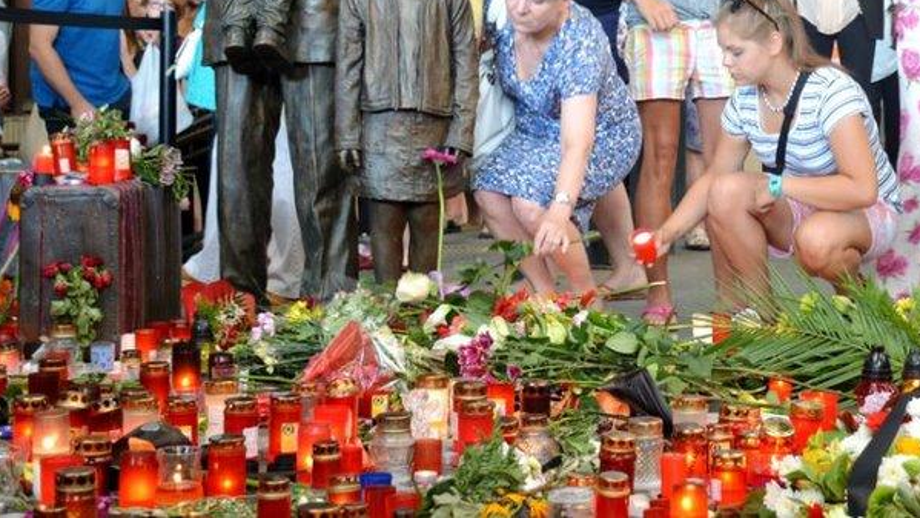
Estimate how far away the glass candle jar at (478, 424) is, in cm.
404.3
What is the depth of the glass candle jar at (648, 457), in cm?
373.5
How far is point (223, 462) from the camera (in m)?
3.508
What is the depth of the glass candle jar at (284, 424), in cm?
399.5
